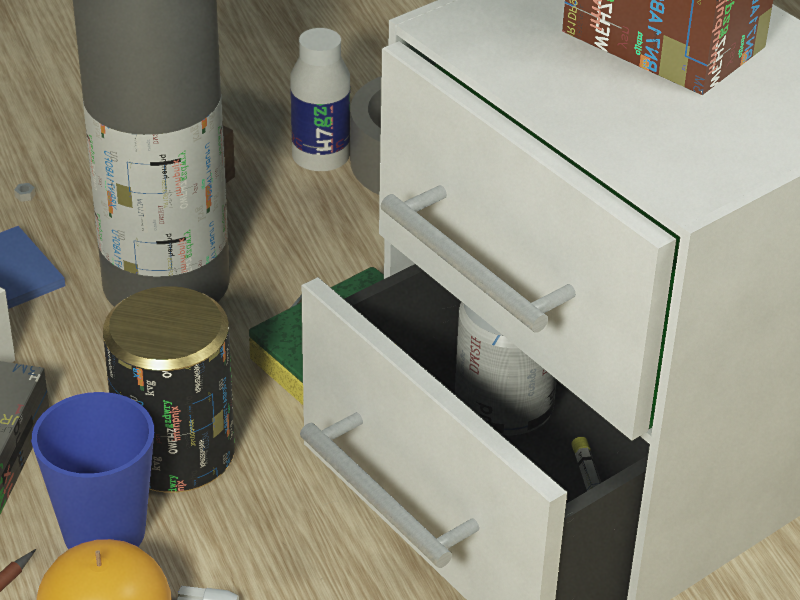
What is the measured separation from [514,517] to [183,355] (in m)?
0.222

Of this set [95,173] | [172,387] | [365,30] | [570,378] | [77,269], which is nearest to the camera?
[570,378]

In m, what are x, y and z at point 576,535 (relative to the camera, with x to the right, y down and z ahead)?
(0.095, 0.127, 1.044)

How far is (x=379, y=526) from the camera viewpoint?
1174 mm

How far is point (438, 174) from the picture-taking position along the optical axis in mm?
1071

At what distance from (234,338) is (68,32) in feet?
1.320

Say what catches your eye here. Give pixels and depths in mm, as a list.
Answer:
- nut [24, 192]: 1406 mm
- can [176, 380]: 1127 mm

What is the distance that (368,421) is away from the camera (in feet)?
3.712

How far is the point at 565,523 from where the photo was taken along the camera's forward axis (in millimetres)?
1030

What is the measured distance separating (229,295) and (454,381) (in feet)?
0.586

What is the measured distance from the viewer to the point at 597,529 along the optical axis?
105.6cm

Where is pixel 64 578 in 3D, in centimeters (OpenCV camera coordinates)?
(-18.2, 15.1, 105.3)

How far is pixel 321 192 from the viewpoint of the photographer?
1425 mm

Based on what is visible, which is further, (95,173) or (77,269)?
(77,269)

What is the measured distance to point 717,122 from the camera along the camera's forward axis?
1004mm

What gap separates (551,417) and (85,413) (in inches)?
11.69

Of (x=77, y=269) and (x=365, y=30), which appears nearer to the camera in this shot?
(x=77, y=269)

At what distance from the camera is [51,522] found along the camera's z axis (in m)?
1.171
